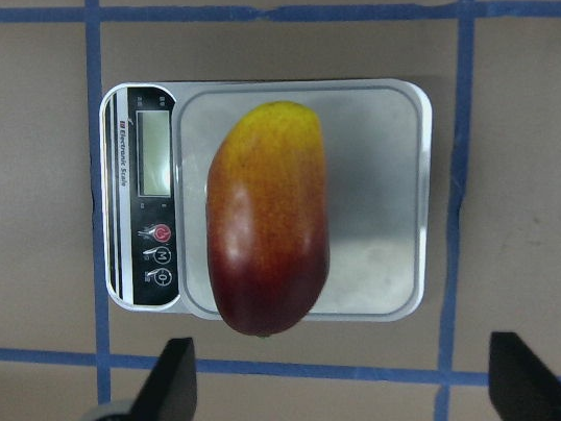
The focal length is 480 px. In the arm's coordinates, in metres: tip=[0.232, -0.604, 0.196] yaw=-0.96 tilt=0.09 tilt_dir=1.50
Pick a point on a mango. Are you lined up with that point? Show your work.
Mango: pixel (267, 218)
Going straight down, the gripper lands at: (338, 254)
Offset right in the image ≈ -0.033 m
Offset up in the image ≈ 0.033 m
Image right, in the arm's axes = (cos(yaw), sin(yaw)) = (cos(-0.96), sin(-0.96)) = (0.574, -0.819)
Image up, in the arm's axes = (-sin(yaw), cos(yaw)) = (0.819, 0.574)
Move = offset right × image right + offset up × image up = -0.033 × (0.574, -0.819) + 0.033 × (0.819, 0.574) = (0.008, 0.046) m
Target = tip + move = (0.232, -0.604) + (0.008, 0.046) = (0.240, -0.558) m
Length of the move = √(0.008² + 0.046²) = 0.047 m
Lined up (within 0.02 m)? 0.047 ≥ 0.02, so no
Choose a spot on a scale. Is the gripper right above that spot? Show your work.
Scale: pixel (163, 129)
Going straight down, the gripper lands at: (338, 254)
Offset right in the image ≈ -0.111 m
Offset up in the image ≈ 0.077 m
Image right, in the arm's axes = (cos(yaw), sin(yaw)) = (cos(-0.96), sin(-0.96)) = (0.574, -0.819)
Image up, in the arm's axes = (-sin(yaw), cos(yaw)) = (0.819, 0.574)
Move = offset right × image right + offset up × image up = -0.111 × (0.574, -0.819) + 0.077 × (0.819, 0.574) = (-0.001, 0.135) m
Target = tip + move = (0.232, -0.604) + (-0.001, 0.135) = (0.231, -0.469) m
Length of the move = √((-0.001)² + 0.135²) = 0.135 m
Lined up (within 0.02 m)? 0.135 ≥ 0.02, so no
